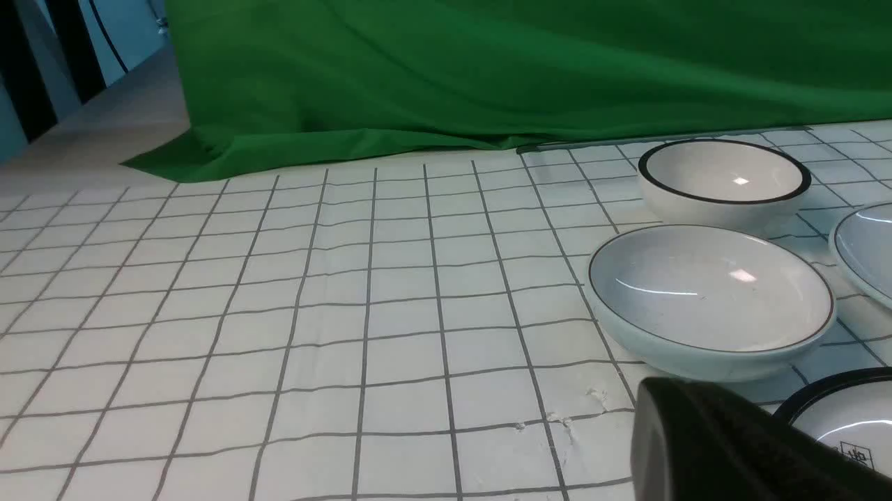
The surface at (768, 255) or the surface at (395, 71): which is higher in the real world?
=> surface at (395, 71)
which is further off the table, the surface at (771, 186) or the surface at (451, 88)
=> surface at (451, 88)
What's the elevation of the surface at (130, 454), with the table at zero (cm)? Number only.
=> 0.0
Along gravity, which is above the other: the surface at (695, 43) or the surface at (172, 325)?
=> surface at (695, 43)
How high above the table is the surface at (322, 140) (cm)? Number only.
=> 2.2
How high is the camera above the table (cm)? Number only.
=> 24.3
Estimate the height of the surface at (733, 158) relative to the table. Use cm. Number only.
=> 4.3
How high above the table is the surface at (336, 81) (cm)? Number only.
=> 7.6
